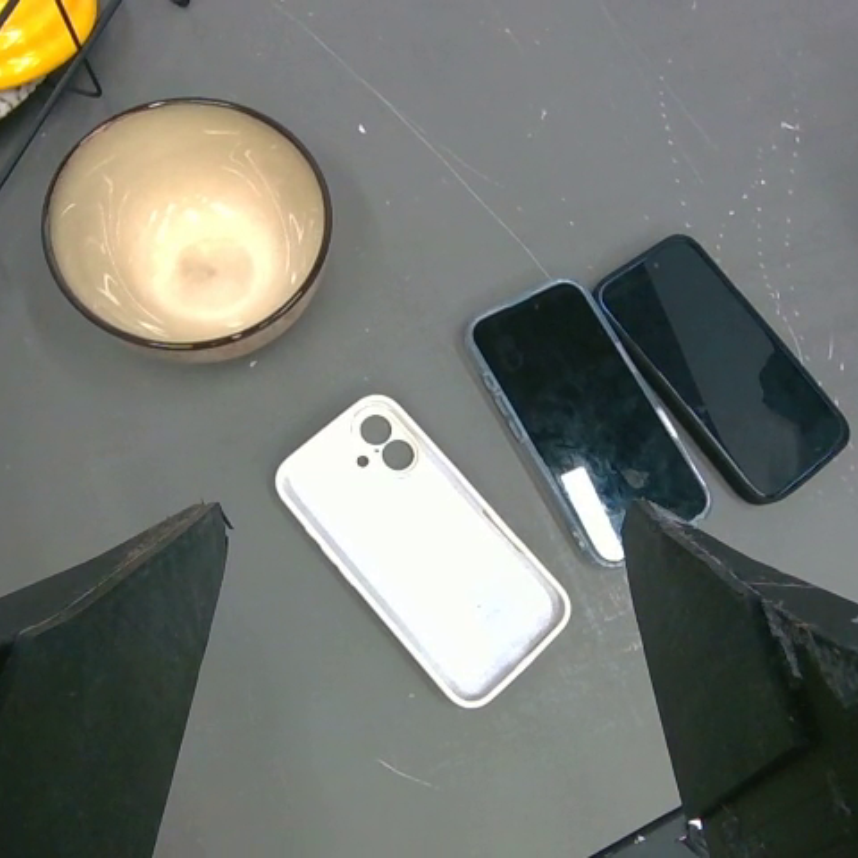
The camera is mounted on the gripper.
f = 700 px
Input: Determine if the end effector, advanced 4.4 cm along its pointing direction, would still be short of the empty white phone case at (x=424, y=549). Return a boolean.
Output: true
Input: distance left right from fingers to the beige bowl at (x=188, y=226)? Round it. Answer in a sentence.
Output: Centering the tool tip on the beige bowl at (x=188, y=226) calls for a sideways translation of 12 cm left.
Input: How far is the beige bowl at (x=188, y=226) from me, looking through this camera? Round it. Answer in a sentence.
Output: As far as I can tell, the beige bowl at (x=188, y=226) is 36 cm from the camera.
